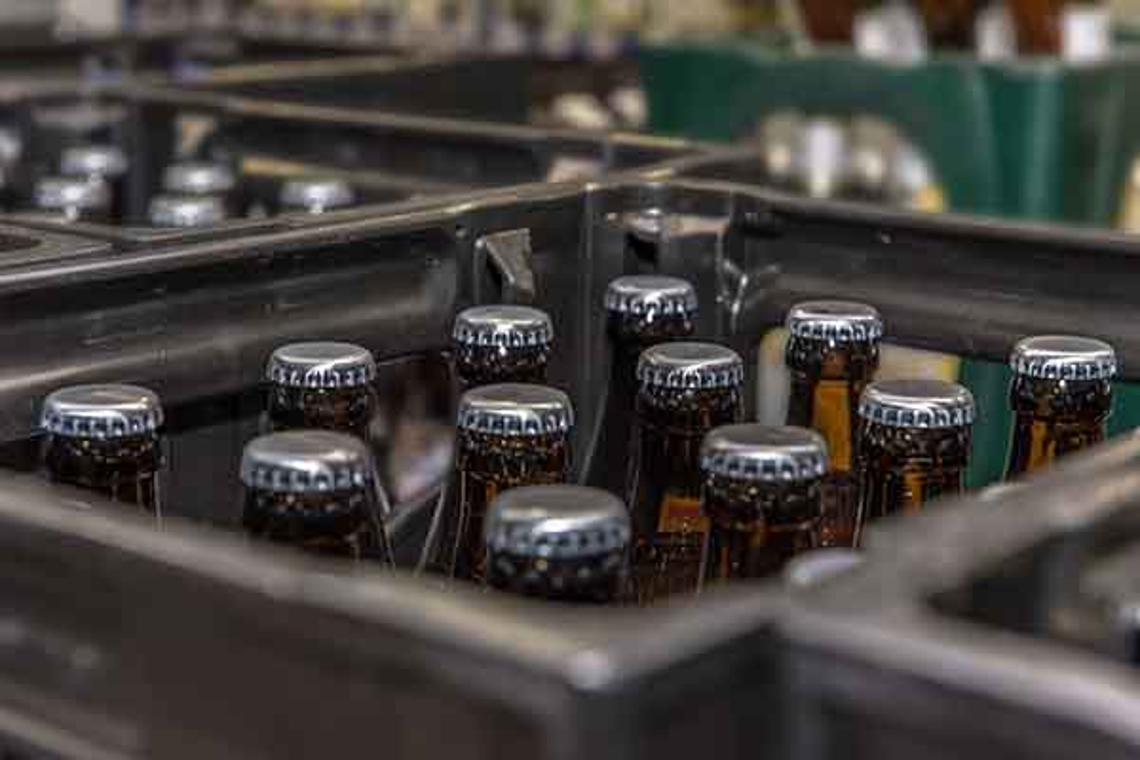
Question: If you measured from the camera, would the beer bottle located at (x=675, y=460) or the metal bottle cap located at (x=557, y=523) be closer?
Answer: metal bottle cap

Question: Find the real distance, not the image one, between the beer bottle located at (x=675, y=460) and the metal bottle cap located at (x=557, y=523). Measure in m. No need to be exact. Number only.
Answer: 0.19

